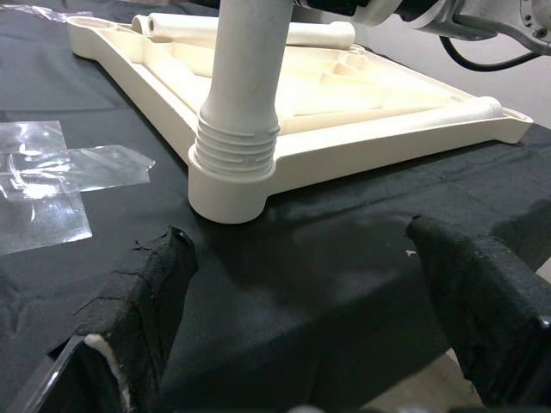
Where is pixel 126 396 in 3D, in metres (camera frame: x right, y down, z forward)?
(-0.028, 0.036, 0.064)

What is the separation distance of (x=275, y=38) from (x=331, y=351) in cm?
15.3

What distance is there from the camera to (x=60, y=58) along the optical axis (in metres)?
0.369

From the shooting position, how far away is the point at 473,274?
0.076 m

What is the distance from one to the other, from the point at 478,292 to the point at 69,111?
0.310 meters

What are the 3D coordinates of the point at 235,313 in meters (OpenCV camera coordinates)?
(-0.019, 0.051, 0.159)

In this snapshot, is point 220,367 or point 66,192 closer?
point 220,367

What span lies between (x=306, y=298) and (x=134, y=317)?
4.70 inches

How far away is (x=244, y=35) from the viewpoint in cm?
15.0

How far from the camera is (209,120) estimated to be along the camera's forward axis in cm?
17.2

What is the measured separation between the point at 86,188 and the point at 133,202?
31 mm

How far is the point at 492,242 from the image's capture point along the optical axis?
0.080 metres

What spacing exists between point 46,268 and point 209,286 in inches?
2.93

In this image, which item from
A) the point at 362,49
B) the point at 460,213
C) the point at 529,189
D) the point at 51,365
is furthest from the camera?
the point at 362,49

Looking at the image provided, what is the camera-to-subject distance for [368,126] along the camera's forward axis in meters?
0.292

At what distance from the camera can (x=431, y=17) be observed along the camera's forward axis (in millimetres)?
185

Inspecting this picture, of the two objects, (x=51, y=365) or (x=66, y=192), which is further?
(x=66, y=192)

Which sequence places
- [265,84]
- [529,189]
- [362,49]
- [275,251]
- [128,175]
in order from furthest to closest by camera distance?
[362,49]
[529,189]
[128,175]
[275,251]
[265,84]

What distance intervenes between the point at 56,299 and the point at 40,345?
0.83 inches

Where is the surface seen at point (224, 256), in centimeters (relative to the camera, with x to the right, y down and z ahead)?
(-2.8, 2.8, 18.5)

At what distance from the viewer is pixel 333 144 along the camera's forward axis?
0.245 meters

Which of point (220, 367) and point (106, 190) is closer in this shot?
point (220, 367)

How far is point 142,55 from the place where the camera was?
1.214 feet
